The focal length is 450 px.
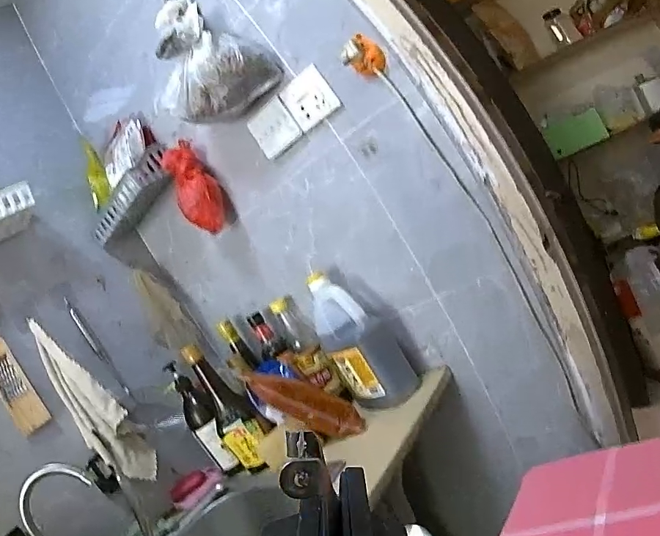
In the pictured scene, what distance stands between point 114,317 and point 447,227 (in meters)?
0.715

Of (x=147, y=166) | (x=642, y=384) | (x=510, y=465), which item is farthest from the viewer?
(x=642, y=384)

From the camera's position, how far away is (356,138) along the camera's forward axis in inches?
27.45

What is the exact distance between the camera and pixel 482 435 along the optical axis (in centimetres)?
75.9

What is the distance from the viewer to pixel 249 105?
2.496 ft

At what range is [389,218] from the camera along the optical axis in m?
0.718

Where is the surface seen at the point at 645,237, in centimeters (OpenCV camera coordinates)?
(121.7, -18.8, 145.5)

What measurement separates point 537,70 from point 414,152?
4.599ft

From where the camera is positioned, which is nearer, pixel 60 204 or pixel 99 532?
pixel 99 532

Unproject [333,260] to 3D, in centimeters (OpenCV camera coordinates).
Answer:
(0.6, -1.3, 80.0)

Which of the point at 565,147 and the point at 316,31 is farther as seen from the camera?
the point at 565,147

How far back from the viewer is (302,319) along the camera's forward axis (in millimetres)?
874

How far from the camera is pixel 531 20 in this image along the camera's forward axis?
1.574m

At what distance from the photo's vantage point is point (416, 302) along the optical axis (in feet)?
2.440

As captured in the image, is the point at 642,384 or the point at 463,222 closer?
the point at 463,222

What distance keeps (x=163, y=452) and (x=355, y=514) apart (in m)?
0.897

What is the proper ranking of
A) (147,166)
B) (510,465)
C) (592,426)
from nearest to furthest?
(592,426) < (510,465) < (147,166)

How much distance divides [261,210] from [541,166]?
0.944 m

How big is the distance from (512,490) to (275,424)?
0.487 meters

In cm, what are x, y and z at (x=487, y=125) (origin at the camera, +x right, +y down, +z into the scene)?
(22.9, -22.0, 62.3)

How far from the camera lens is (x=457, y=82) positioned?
0.616 m

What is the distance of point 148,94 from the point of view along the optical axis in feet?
2.873

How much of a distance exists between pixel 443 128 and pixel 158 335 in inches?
29.15
